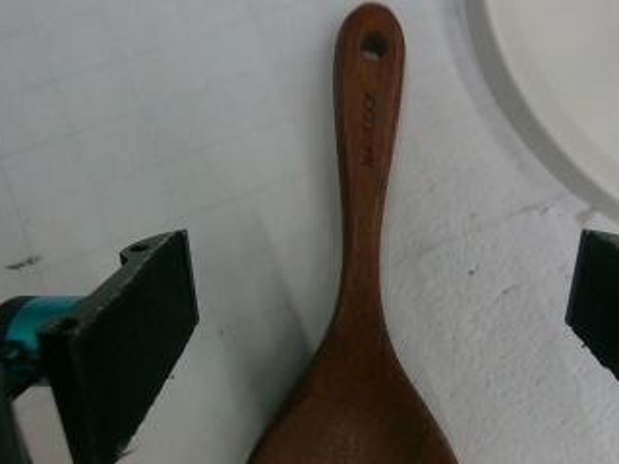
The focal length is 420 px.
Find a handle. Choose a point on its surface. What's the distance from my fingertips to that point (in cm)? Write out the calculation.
Where the fingertips would meet: at (369, 256), depth ≈ 11.2 cm
Handle: at (368, 60), depth ≈ 13.6 cm
Forward = object depth - fingertip depth = 13.6 - 11.2 = 2.4 cm
Right of the fingertips ≈ 0.2 cm
Down from the fingertips ≈ -6.2 cm
Straight-line distance = sqrt(forward^2 + right^2 + down^2) = sqrt(2.4^2 + 0.2^2 + (-6.2)^2) = 6.7 cm
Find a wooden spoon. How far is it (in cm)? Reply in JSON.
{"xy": [354, 418], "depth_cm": 12.9}
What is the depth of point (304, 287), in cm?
13.9
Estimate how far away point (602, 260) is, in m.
0.09
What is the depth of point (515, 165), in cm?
14.9
